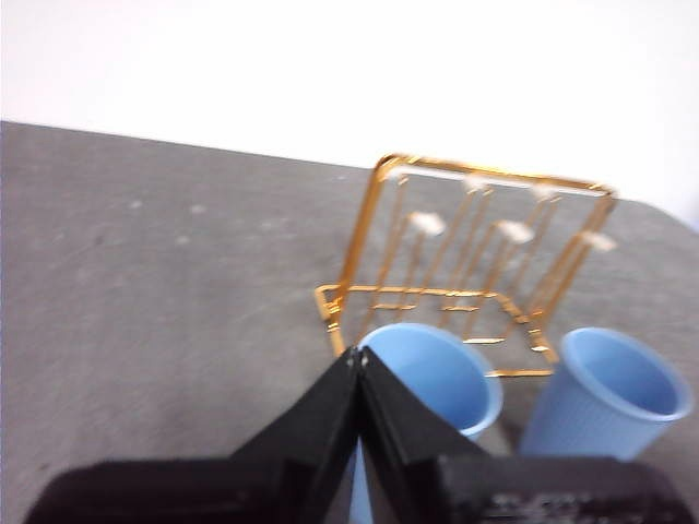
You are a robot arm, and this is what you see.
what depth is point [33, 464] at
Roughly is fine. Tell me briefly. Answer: Estimated at 11 inches.
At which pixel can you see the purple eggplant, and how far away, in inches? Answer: This image doesn't seem to have a purple eggplant in it.
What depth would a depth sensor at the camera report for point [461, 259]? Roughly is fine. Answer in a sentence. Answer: It's about 25 inches away.
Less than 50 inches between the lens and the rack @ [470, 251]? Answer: Yes.
